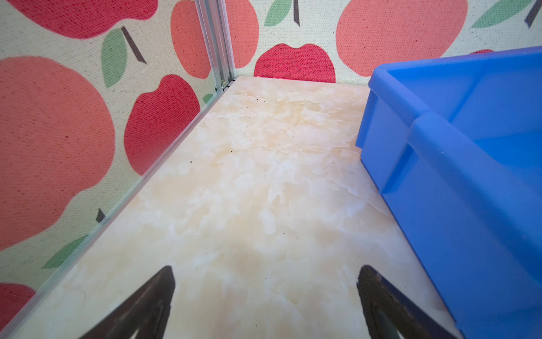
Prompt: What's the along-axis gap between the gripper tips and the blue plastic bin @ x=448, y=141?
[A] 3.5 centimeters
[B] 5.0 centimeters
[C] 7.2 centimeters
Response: A

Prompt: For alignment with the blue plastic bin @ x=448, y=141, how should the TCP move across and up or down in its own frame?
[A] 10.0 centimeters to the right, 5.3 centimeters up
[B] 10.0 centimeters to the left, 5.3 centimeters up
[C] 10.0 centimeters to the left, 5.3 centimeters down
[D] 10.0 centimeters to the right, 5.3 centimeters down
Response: A

